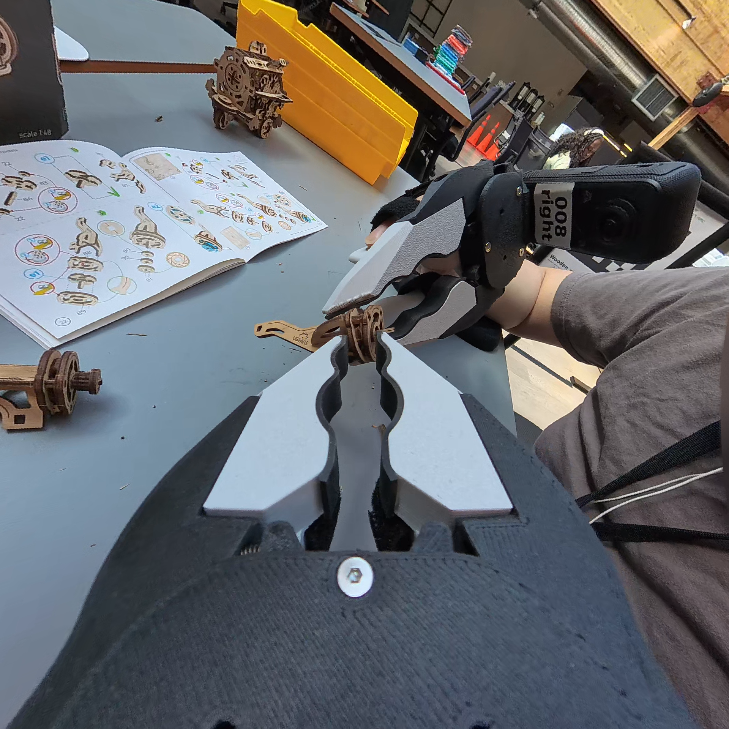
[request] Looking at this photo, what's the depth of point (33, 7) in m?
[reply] Roughly 0.190 m
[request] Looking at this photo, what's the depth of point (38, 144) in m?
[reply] Roughly 0.216 m
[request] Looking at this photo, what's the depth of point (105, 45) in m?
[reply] Roughly 0.361 m
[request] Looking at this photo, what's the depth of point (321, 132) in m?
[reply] Roughly 0.503 m
